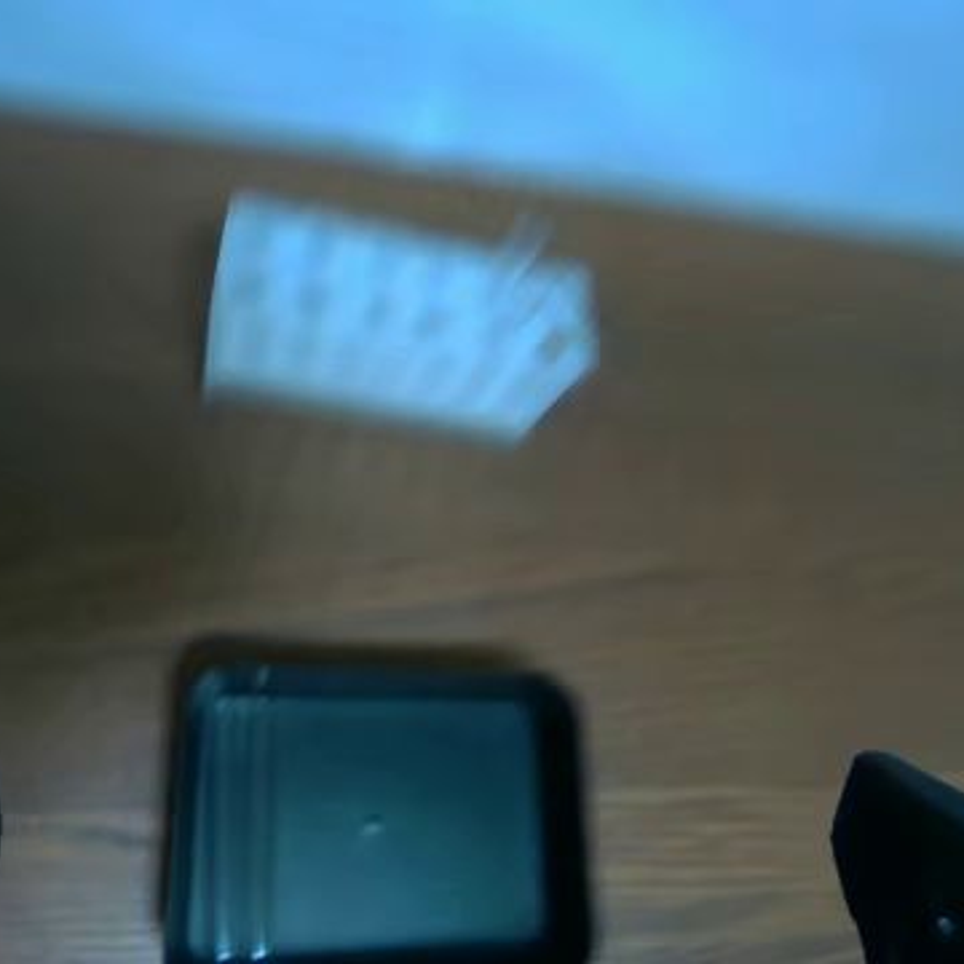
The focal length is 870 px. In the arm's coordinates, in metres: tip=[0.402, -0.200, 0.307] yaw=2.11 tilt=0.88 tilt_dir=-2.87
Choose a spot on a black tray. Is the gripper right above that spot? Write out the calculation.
Black tray: at (378, 785)
Going straight down, the gripper lands at: (224, 809)
Offset right in the picture ≈ 0.070 m
Offset up in the picture ≈ 0.013 m
Picture right, in the arm's axes = (cos(yaw), sin(yaw)) = (cos(2.11), sin(2.11)) = (-0.513, 0.858)
Picture up, in the arm's axes = (-sin(yaw), cos(yaw)) = (-0.858, -0.513)
Move = offset right × picture right + offset up × picture up = 0.070 × (-0.513, 0.858) + 0.013 × (-0.858, -0.513) = (-0.047, 0.053) m
Target = tip + move = (0.402, -0.200) + (-0.047, 0.053) = (0.355, -0.147) m
Distance to move = √((-0.047)² + 0.053²) = 0.071 m
Lined up (within 0.02 m)? 0.071 ≥ 0.02, so no
